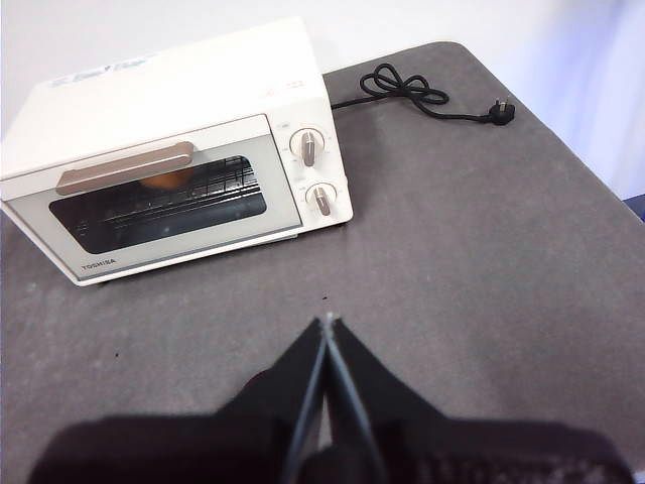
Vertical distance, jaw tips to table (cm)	31.1
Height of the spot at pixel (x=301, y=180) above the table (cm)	10.7
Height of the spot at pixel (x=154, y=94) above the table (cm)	20.1
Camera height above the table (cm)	42.5
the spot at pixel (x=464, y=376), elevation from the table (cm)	0.0
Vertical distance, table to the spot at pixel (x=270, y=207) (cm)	7.2
